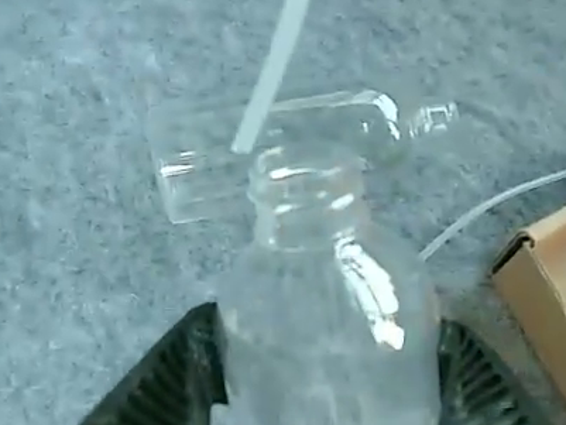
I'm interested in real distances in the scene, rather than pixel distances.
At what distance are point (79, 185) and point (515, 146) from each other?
0.172 metres

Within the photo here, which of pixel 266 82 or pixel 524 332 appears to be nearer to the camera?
pixel 524 332

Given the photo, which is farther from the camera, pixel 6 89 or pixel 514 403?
pixel 6 89

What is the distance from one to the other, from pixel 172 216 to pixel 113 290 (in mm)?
33

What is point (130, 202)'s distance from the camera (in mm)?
244

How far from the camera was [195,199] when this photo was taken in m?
0.245

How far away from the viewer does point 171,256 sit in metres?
0.236

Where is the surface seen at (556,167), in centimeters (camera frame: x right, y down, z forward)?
(11.1, -1.8, 25.0)

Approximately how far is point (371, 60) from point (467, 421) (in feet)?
0.652

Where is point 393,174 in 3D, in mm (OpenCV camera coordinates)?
(43, -15, 248)

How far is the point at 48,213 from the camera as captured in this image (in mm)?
243

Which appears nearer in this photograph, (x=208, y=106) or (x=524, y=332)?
(x=524, y=332)

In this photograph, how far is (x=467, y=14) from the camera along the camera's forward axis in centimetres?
27.9

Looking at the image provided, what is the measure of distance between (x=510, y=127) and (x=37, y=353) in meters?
0.197

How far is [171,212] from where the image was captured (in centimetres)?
24.3

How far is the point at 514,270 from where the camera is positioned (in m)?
0.210

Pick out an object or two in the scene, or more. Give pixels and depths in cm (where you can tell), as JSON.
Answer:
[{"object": "thin tube", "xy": [297, 0], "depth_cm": 28.1}, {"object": "uncapped bottle", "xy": [332, 298]}]

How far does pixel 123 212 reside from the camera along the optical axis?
0.243m
